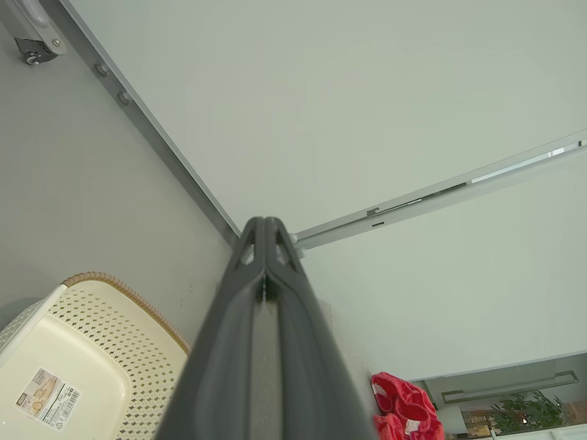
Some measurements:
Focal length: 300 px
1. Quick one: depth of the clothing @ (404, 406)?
Approx. 62.6 centimeters
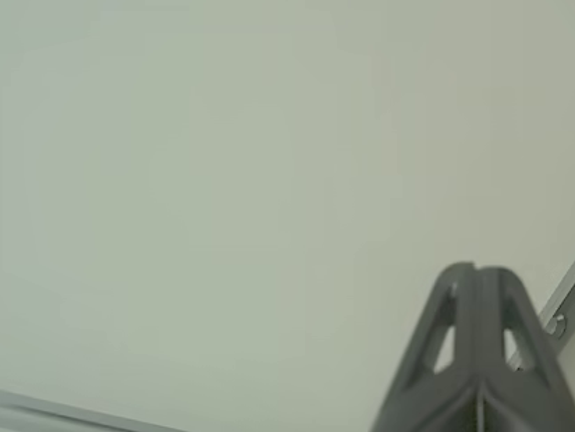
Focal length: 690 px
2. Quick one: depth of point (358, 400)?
Approx. 104.9 centimeters
